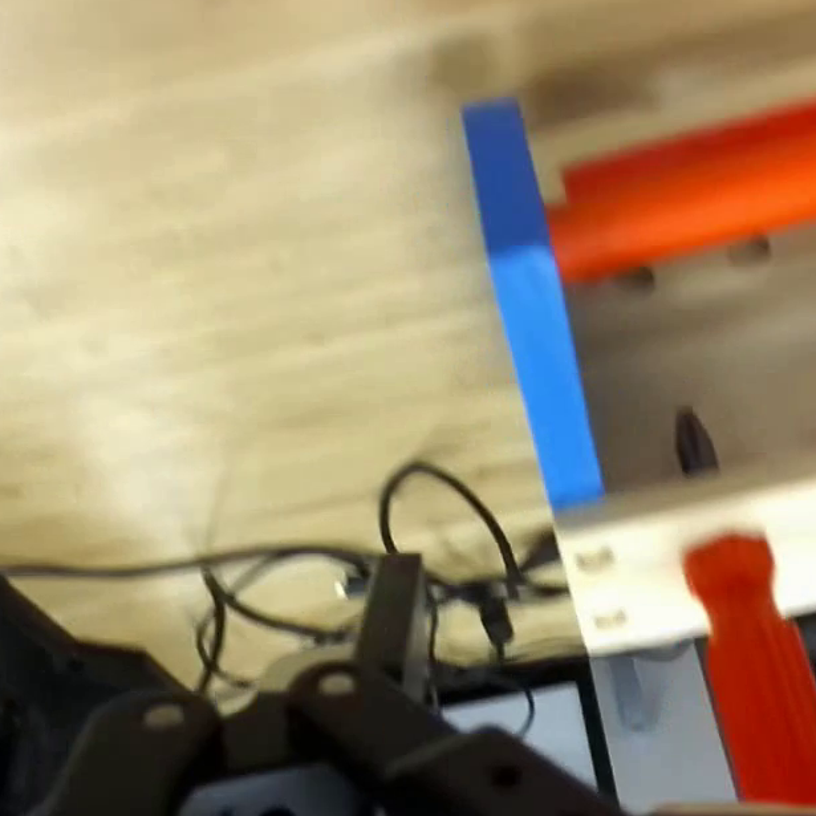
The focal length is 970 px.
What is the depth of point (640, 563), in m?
0.262
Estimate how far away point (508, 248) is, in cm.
22.0
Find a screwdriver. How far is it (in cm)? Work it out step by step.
Pixel: (768, 689)
Opposite edges: (711, 693), (810, 662)
Span in pixels = sqrt((810 - 711)^2 + (693 - 662)^2) = 104 px
Real span ≈ 2.6 cm
Depth = focal length * real span / span in pixels = 970 * 2.6 / 104 = 24.2 cm
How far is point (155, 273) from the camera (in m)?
0.320
